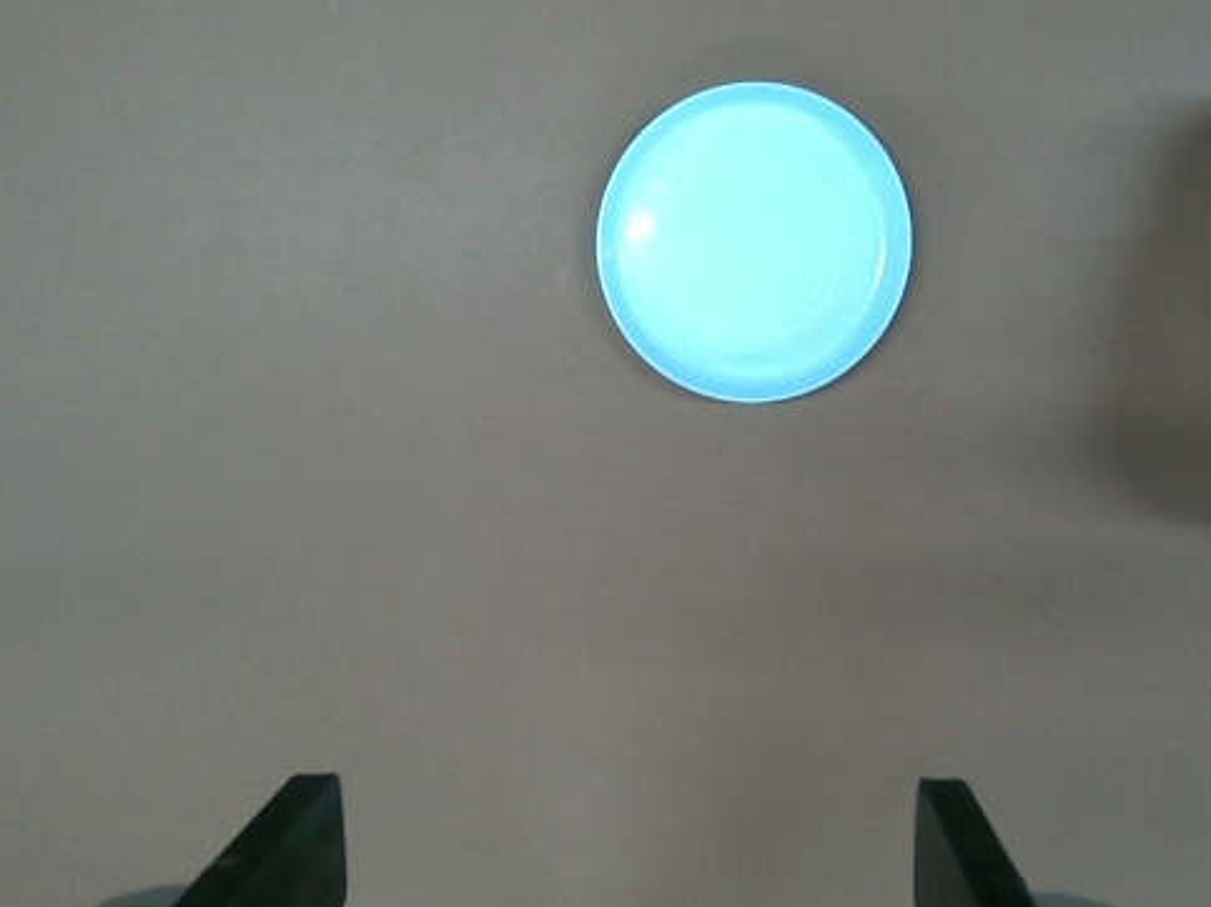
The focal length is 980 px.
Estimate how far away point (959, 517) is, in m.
0.614
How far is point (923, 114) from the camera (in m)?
0.574
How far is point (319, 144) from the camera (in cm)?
59.1
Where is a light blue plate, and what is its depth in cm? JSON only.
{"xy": [758, 211], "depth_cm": 58.2}
